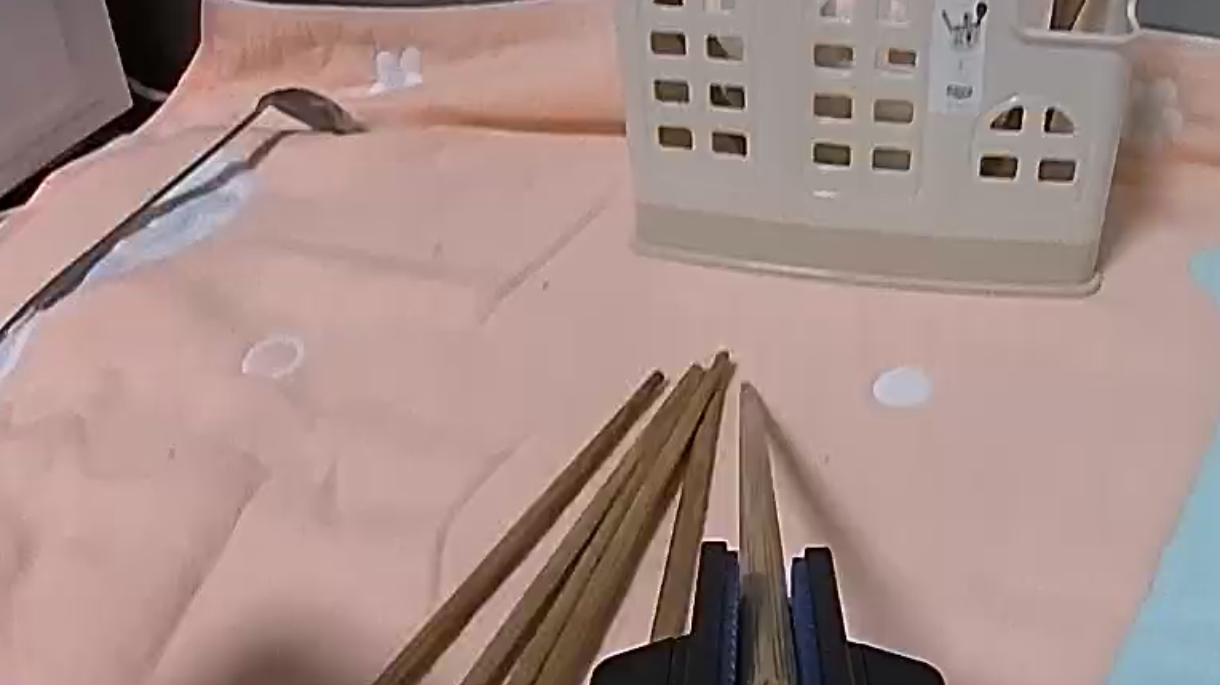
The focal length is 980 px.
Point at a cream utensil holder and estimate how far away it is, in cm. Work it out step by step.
Pixel: (867, 106)
Edges: (622, 78), (1125, 102)
Apparent size = sqrt((1125 - 622)**2 + (102 - 78)**2) = 504 px
Physical size ~ 18.6 cm
Distance = focal length * physical size / apparent size = 980 * 18.6 / 504 = 36.2 cm
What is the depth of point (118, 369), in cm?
33.6
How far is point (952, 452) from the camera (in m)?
0.305
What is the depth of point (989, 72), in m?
0.326
